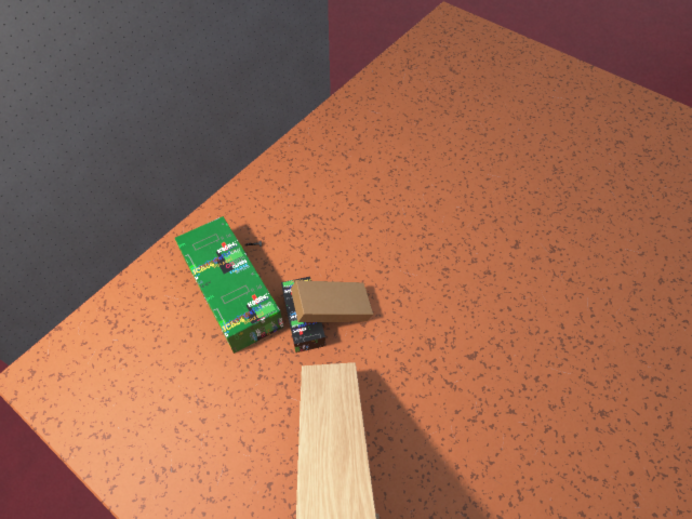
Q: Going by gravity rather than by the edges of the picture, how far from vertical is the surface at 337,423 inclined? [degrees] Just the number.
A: 54
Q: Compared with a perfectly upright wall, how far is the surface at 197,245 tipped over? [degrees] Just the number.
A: 90
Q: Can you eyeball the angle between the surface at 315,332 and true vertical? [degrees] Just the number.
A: 89
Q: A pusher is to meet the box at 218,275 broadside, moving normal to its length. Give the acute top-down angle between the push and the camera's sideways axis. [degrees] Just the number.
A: 31
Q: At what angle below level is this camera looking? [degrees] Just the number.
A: 57
